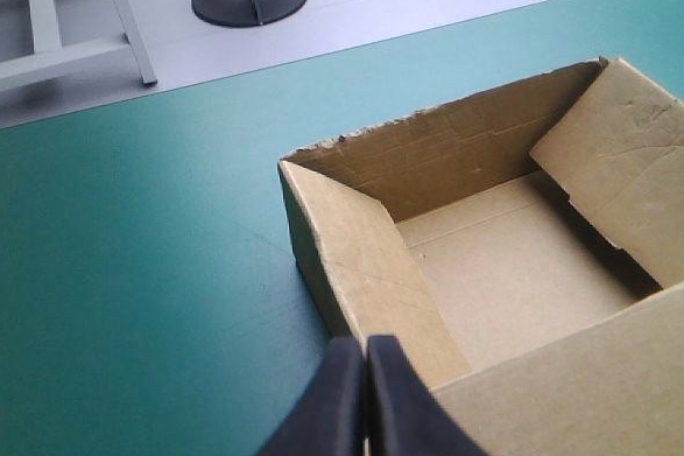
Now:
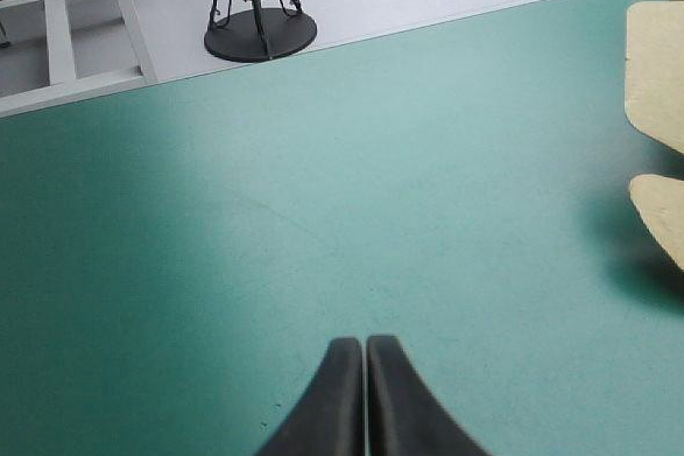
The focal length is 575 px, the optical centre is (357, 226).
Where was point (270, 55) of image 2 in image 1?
[261, 20]
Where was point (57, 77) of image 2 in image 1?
[42, 45]
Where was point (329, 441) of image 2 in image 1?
on the gripper
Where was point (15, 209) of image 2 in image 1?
[16, 238]
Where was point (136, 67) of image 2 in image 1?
[123, 34]
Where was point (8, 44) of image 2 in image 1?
out of view
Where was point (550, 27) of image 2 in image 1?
[548, 34]
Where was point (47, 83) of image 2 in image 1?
[31, 51]
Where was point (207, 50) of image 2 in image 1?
[195, 14]
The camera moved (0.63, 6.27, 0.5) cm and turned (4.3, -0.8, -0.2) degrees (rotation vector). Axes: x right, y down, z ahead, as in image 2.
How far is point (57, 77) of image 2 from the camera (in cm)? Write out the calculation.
Match in image 1: (42, 45)
Lens distortion: small
Corrected for the turn = (42, 45) rotated by (-4.3, 0.8, 0.2) degrees = (59, 92)
Disparity in y = 92 − 77 = 15 px
Pixels from centre = 92 − 226 = -134 px
Depth = (focal length × move down − pixels from centre × move ahead) ÷ disparity = (575 × 6.27 − (-134) × 0.5) ÷ 15 = (3605.25 − (-67)) ÷ 15 = 3672.25 ÷ 15 = 244.8 cm
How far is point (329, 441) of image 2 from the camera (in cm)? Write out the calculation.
Match in image 1: it moves with the camera, so can't triangulate
Depth by eye ≈ 7.9 cm
